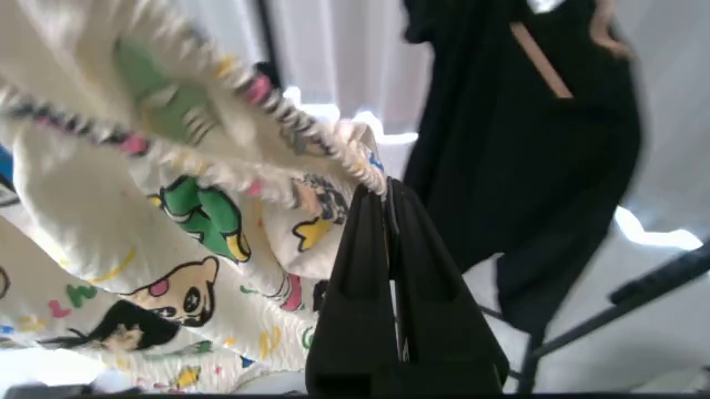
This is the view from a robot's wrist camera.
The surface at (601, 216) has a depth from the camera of 32.5 centimetres.
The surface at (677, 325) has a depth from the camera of 108.3 centimetres.
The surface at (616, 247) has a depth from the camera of 117.8 centimetres.
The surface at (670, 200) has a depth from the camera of 105.8 centimetres.
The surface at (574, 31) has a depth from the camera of 31.4 centimetres.
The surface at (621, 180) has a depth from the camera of 30.9 centimetres.
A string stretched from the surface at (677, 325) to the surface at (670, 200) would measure 38.9 centimetres.
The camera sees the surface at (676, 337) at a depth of 107.5 centimetres.
